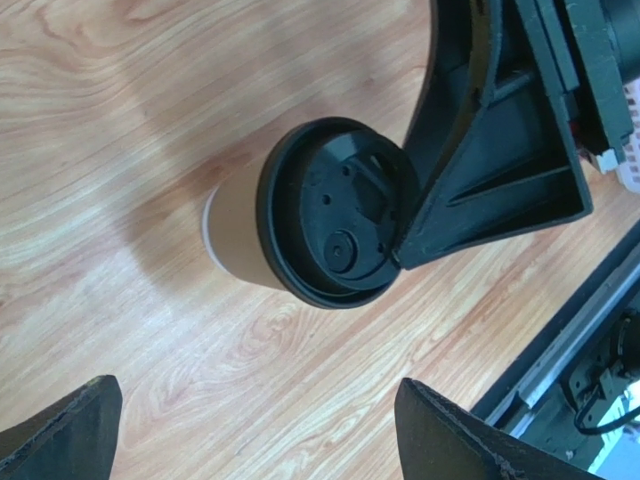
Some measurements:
Can you tell me the distance from the gripper's fingers to the black lid? Report lengths in cm. Number only. 14
